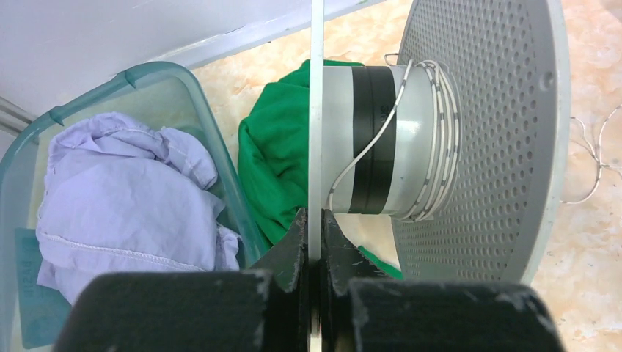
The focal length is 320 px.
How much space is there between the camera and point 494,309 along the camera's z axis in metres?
0.031

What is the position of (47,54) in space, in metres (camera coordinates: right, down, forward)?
(-0.368, -0.166, 0.429)

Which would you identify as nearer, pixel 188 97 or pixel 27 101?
pixel 188 97

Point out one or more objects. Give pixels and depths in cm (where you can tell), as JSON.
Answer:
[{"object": "pale-grey spool", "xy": [382, 140], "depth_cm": 13.6}, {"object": "whitish cable", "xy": [437, 125]}]

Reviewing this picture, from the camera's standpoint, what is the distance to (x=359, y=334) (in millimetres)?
31

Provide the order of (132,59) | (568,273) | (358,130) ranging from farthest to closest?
(132,59) > (568,273) > (358,130)

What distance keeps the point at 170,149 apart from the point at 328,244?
346 mm

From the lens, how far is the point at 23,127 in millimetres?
493

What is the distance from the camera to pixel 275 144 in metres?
0.317

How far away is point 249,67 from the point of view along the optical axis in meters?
0.446

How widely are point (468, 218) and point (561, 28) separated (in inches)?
2.81

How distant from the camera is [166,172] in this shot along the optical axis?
334 mm

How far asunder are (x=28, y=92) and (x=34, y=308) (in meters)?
0.344

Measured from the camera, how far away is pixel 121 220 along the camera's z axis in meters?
0.294

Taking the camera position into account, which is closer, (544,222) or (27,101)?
(544,222)

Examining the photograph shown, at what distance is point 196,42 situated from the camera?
0.476 m

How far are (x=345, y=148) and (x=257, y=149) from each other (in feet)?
0.585

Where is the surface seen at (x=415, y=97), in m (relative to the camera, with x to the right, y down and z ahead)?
(0.044, -0.034, 0.139)
